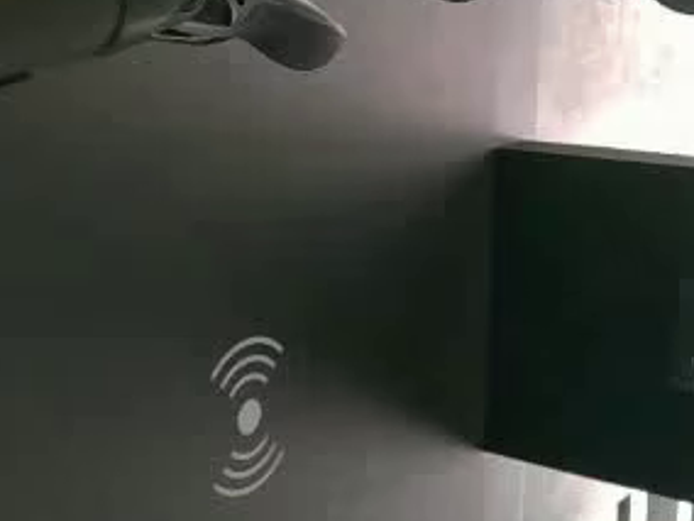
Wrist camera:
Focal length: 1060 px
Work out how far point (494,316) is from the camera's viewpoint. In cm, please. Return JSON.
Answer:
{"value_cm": 48.2}
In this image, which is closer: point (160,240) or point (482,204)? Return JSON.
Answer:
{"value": "point (160,240)"}
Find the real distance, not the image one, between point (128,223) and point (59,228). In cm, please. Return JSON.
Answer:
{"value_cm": 2.5}
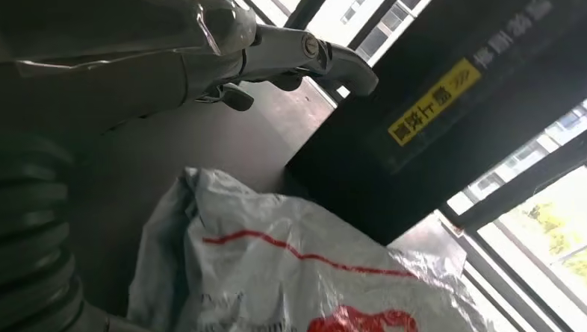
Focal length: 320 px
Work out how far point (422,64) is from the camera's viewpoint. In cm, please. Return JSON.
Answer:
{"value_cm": 29.6}
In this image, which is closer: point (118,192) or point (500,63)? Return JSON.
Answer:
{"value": "point (118,192)"}
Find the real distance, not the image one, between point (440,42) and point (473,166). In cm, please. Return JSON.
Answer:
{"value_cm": 11.3}
